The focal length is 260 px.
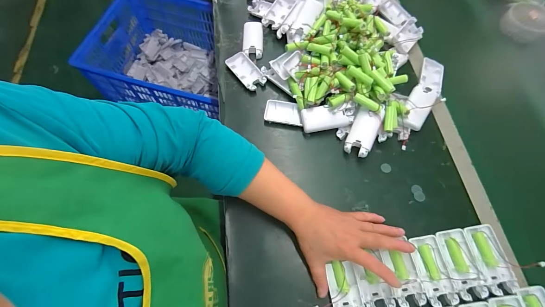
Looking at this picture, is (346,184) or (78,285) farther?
(346,184)

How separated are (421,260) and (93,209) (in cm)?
43.4

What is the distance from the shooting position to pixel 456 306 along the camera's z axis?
0.377 m

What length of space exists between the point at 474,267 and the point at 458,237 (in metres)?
0.045

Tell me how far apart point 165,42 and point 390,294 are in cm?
149.8

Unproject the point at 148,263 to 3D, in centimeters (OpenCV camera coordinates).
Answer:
(-11.8, 10.5, 25.2)

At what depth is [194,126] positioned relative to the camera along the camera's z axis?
0.365m

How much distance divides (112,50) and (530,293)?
65.06 inches

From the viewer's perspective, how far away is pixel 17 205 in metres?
0.183

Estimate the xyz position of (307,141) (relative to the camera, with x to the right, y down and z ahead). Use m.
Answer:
(0.067, -0.022, 0.501)

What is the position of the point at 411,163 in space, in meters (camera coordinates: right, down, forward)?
(0.249, 0.019, 0.475)

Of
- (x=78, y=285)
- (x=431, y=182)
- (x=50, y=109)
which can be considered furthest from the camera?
(x=431, y=182)

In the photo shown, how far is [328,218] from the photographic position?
391 mm

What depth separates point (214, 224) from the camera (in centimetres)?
59.9

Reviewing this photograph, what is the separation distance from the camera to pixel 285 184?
0.394 meters

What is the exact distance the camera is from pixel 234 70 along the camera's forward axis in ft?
1.836

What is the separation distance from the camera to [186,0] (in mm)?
1176

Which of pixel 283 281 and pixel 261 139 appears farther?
pixel 261 139

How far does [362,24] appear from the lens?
500mm

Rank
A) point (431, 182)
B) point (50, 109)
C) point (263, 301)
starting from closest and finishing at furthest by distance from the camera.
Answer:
1. point (50, 109)
2. point (263, 301)
3. point (431, 182)

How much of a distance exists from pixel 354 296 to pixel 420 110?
329 mm

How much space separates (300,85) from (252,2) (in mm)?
279
